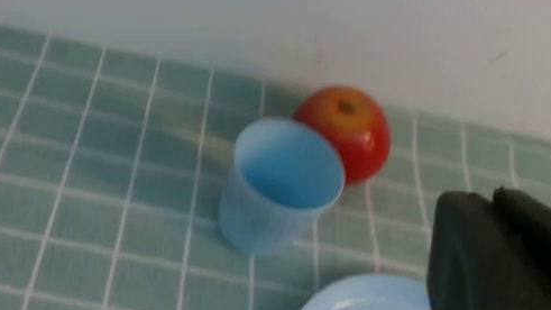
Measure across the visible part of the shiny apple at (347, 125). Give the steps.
Physical size ≈ 7.4 cm
Opposite edges: (318, 90), (381, 166)
Size in the image = √((381 - 318)² + (166 - 90)²) = 99 px
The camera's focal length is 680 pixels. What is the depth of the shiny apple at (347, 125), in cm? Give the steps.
Depth = focal length × physical size / size in the image = 680 × 7.4 / 99 = 50.8 cm
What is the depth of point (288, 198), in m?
0.51
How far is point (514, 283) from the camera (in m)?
0.08
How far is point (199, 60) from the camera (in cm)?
60.6
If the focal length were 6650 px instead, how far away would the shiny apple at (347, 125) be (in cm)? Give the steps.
Depth = focal length × physical size / size in the image = 6650 × 7.4 / 99 = 497.1 cm
